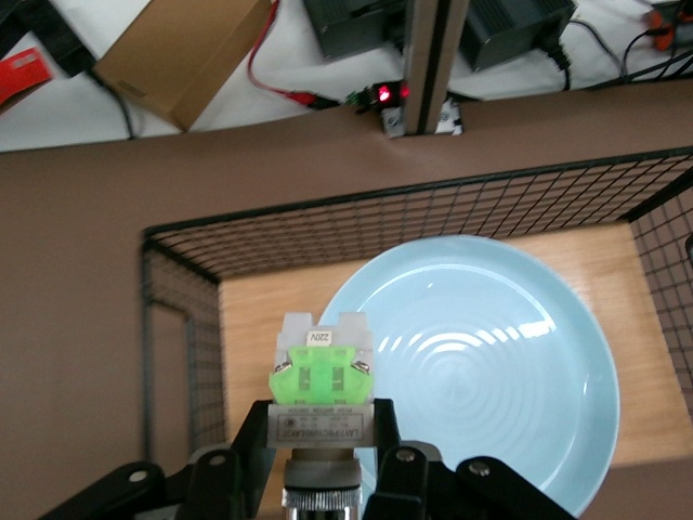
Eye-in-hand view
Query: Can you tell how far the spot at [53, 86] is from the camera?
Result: 533 mm
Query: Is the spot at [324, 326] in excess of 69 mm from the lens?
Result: yep
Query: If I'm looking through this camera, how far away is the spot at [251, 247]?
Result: 261 mm
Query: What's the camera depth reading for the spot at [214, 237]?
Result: 242 mm
